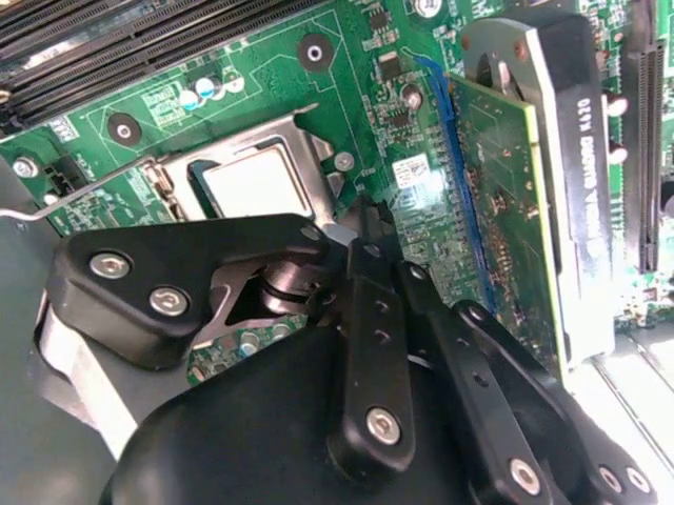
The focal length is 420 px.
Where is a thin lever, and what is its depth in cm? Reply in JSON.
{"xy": [101, 182], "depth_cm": 15.7}
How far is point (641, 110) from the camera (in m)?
0.14
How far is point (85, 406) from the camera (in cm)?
7.2
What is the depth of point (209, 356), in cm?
20.8
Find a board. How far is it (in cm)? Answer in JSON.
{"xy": [348, 96], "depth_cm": 14.6}
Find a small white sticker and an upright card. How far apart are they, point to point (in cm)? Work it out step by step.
Small white sticker: at (416, 173), depth: about 16.0 cm
Upright card: at (504, 210), depth: about 11.3 cm
Gap across the image: about 2.4 cm
Depth gap = 16.0 - 11.3 = 4.7 cm
Straight-line distance = sqrt(gap across the image^2 + depth gap^2) = sqrt(2.4^2 + 4.7^2) = 5.3 cm
